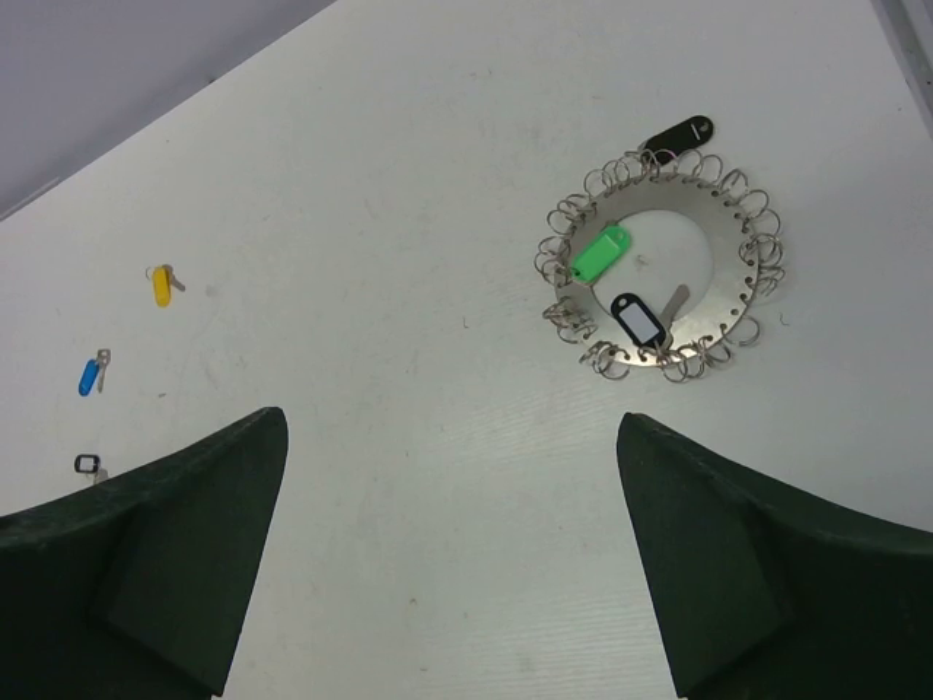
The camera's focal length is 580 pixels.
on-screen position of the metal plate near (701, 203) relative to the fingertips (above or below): Above.
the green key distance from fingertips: 12 in.
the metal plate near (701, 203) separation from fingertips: 13 in.
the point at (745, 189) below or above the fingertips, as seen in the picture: Above.
